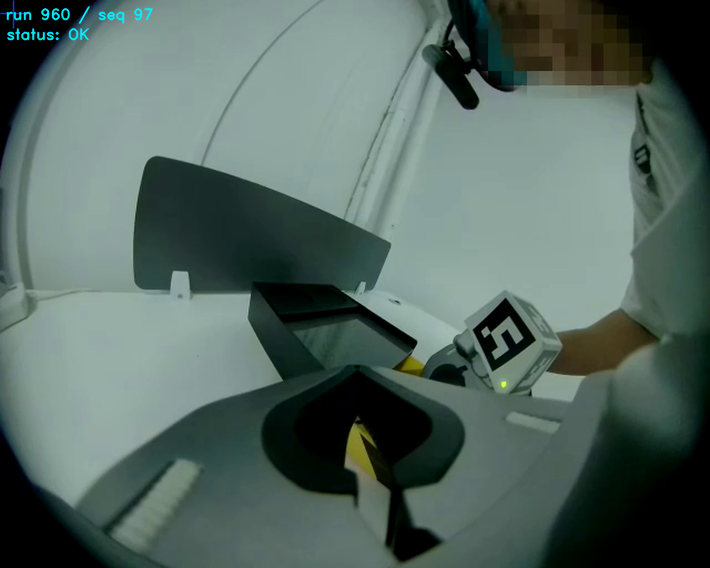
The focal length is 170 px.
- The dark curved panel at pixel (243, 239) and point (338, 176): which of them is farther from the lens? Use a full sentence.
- Between the dark curved panel at pixel (243, 239) and point (338, 176), the more distant from the lens is point (338, 176).
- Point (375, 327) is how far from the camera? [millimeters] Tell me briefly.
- The scene depth at point (375, 327) is 322 millimetres.
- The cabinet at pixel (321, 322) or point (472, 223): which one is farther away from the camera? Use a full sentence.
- Of the cabinet at pixel (321, 322) and point (472, 223), the one with the larger depth is point (472, 223).
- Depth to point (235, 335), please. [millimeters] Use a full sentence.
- Seen from the camera, point (235, 335) lies at a depth of 240 millimetres.
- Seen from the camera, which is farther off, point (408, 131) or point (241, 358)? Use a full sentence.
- Of point (408, 131) and point (241, 358), the more remote from the camera is point (408, 131).
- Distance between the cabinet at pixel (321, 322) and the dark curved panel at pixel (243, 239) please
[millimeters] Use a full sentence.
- The distance from the cabinet at pixel (321, 322) to the dark curved panel at pixel (243, 239) is 240 millimetres.
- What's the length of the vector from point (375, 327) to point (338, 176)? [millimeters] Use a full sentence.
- Taking depth into account, point (375, 327) and point (338, 176) are 544 millimetres apart.
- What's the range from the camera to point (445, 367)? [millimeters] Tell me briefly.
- The scene depth at point (445, 367) is 198 millimetres.
